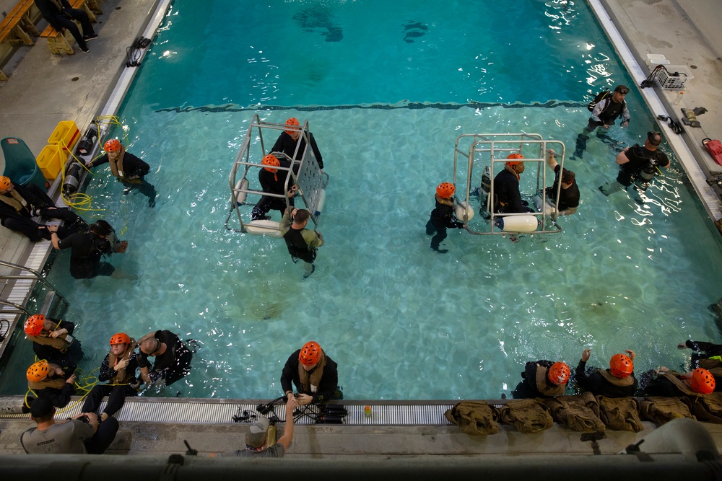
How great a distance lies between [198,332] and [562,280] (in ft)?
19.4

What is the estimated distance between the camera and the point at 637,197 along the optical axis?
8398 mm

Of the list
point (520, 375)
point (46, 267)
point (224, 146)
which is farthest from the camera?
point (224, 146)

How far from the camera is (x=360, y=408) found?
19.2 ft

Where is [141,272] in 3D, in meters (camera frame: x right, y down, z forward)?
(-3.76, 0.55, 7.71)

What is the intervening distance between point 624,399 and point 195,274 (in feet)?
21.6

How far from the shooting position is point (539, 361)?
230 inches

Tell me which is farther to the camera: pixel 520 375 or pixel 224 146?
pixel 224 146

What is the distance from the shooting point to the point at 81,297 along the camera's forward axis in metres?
7.42

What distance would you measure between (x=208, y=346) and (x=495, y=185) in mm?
5167

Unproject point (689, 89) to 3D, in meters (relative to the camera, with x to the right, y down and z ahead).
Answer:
(7.41, -3.42, 10.12)

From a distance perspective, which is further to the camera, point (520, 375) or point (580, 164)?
point (580, 164)

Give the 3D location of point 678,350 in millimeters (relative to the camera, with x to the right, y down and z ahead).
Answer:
(4684, 1620, 6629)

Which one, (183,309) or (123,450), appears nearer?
(123,450)

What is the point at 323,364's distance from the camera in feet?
17.4

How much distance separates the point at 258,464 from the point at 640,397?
6.27 meters

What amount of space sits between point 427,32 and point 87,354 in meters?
10.9

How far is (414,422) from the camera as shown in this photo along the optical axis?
5695 mm

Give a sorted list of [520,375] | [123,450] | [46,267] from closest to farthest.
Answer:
[123,450]
[520,375]
[46,267]

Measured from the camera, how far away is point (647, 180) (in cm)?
819

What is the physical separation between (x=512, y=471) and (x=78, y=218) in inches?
343

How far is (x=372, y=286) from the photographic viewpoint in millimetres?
7445

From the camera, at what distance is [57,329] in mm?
6324
